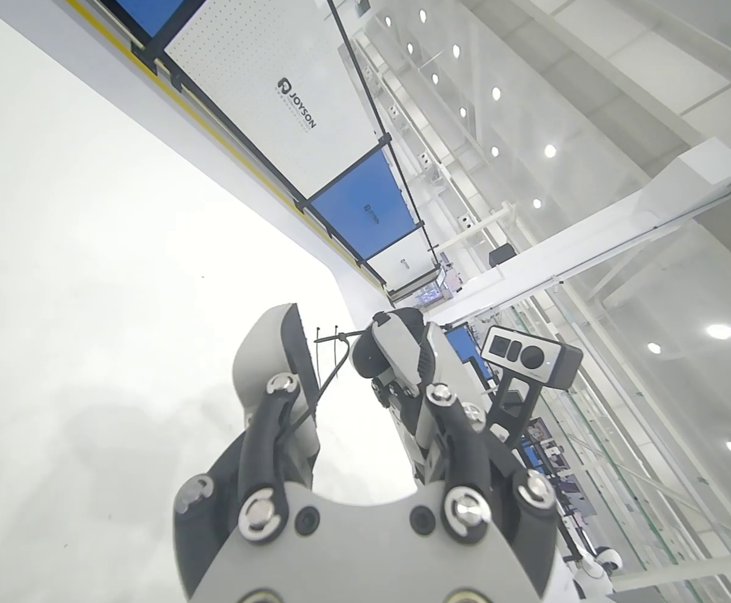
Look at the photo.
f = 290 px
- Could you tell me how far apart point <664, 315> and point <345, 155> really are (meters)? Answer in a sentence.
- Point <345, 155> lies at a distance from point <664, 315> of about 4.631m.
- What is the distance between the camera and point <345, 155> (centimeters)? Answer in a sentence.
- Seen from the camera, point <345, 155> lies at a depth of 235.6cm.
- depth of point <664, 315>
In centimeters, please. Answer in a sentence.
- Seen from the camera, point <664, 315> lies at a depth of 362.3cm.
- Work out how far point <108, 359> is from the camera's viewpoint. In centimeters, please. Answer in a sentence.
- In camera coordinates, point <108, 359> has a depth of 19.5cm.
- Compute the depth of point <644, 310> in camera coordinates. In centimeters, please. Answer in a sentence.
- The depth of point <644, 310> is 393.1cm.
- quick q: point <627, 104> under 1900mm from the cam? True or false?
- false
